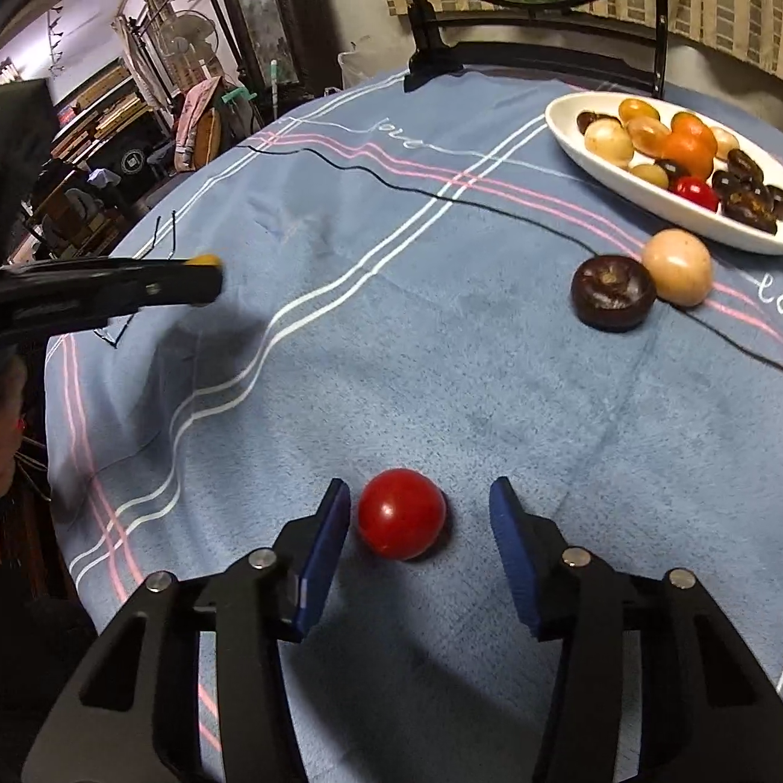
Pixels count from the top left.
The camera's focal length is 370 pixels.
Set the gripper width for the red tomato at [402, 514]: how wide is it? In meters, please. ~0.029 meters
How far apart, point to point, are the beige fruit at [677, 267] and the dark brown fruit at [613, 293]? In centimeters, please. ~4.4 centimeters
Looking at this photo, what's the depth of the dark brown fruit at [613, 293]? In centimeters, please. ~14.9 centimeters
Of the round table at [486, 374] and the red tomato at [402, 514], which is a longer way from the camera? The round table
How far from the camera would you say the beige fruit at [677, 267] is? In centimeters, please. ~14.5 centimeters
